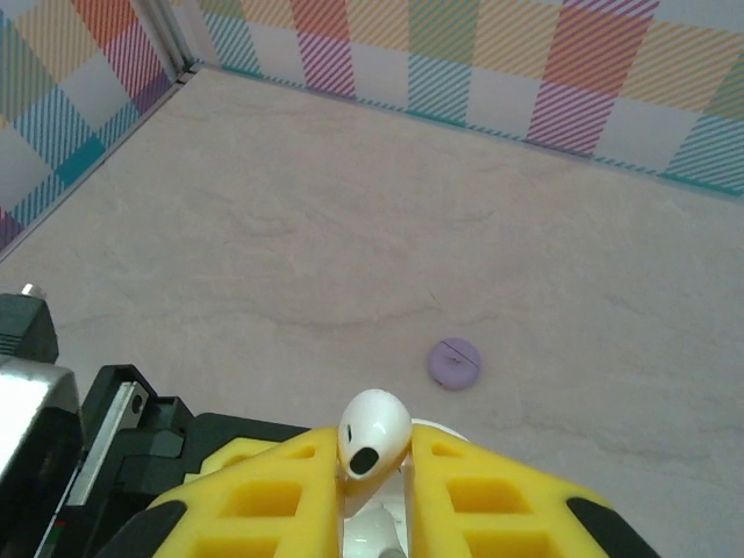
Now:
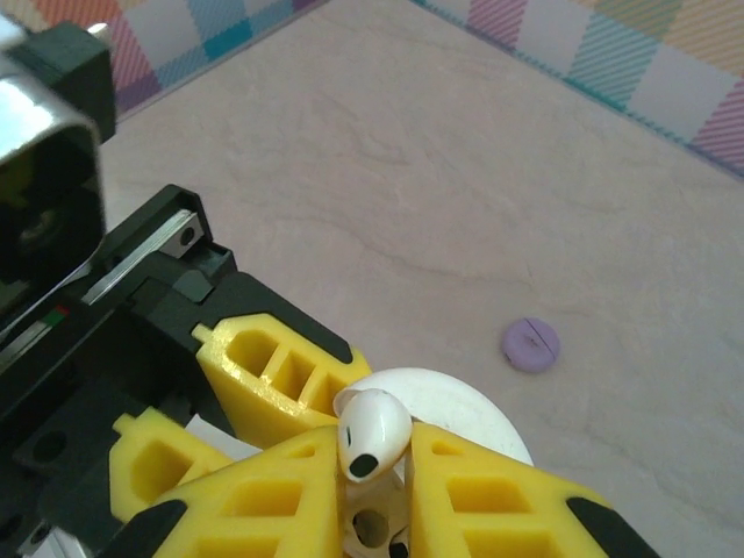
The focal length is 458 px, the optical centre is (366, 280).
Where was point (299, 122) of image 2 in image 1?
[177, 222]
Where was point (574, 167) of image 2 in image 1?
[440, 189]
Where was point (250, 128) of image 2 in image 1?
[129, 242]
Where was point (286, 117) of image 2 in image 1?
[162, 221]
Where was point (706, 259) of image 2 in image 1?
[571, 235]
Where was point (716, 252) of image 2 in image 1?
[577, 226]
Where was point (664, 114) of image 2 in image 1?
[497, 121]
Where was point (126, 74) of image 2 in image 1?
out of view
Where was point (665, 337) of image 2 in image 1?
[562, 314]
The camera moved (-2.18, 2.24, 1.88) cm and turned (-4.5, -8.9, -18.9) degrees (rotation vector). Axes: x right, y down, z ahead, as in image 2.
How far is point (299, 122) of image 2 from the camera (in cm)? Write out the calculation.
Same point in image 1: (177, 222)
Lens distortion: small
Without the rotation = (177, 222) rotated by (4.5, 8.9, 18.9) degrees = (285, 144)
Shift in y = 144 - 122 = 22 px
Pixels from centre = 144 - 280 = -136 px
Depth = (focal length · move down - pixels from centre · move ahead) / shift = (458 · 2.24 - (-136) · 1.88) / 22 = (1025.92 - (-255.68)) / 22 = 1281.6 / 22 = 58.3 cm
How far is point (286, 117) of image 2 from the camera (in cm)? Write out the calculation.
Same point in image 1: (162, 221)
Lens distortion: small
Without the rotation = (162, 221) rotated by (4.5, 8.9, 18.9) degrees = (273, 139)
Shift in y = 139 - 117 = 22 px
Pixels from centre = 139 - 280 = -141 px
Depth = (focal length · move down - pixels from centre · move ahead) / shift = (458 · 2.24 - (-141) · 1.88) / 22 = (1025.92 - (-265.08)) / 22 = 1291 / 22 = 58.7 cm
